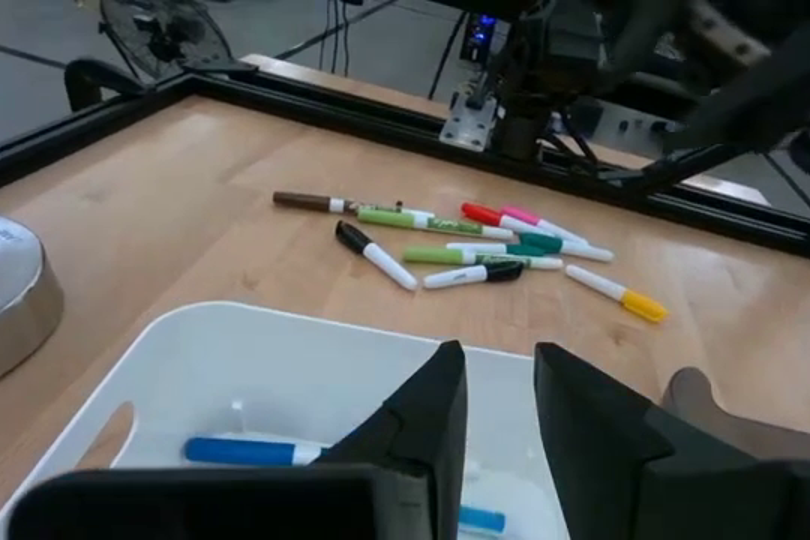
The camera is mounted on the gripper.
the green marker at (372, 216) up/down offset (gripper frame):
38 mm down
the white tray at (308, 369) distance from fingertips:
130 mm
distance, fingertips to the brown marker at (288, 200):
336 mm
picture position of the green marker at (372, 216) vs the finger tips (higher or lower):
higher
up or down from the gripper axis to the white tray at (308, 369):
down
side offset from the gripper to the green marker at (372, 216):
77 mm left
